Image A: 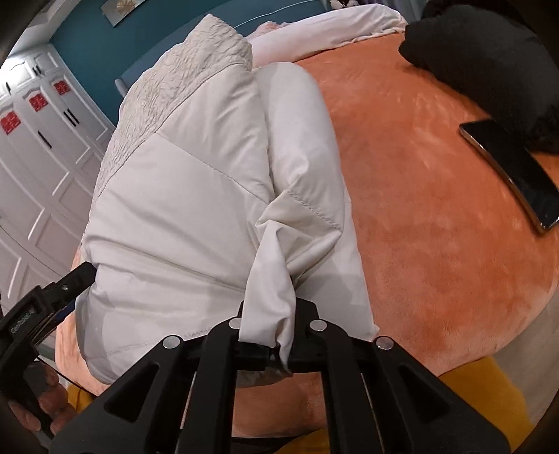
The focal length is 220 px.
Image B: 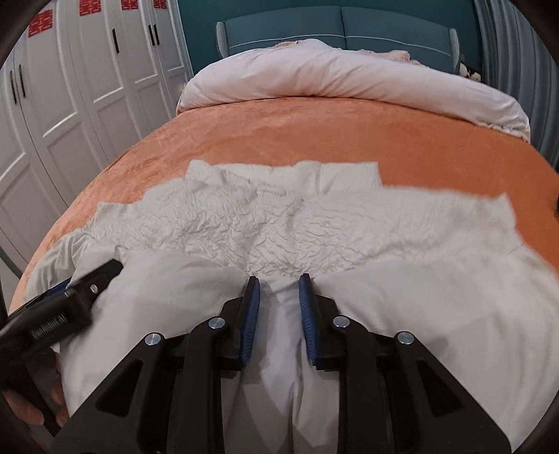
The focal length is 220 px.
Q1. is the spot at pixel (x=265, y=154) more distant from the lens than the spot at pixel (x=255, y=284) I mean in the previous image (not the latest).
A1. Yes.

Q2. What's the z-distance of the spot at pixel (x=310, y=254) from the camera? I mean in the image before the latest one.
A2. Its depth is about 4.5 inches.

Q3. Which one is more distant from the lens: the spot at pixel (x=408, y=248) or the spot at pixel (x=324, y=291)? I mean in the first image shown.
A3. The farther one is the spot at pixel (x=408, y=248).

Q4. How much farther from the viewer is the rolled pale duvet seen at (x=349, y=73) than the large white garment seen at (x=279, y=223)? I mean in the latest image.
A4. Depth difference is 16.1 inches.

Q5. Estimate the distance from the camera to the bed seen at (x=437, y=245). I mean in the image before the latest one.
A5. 5.1 inches.

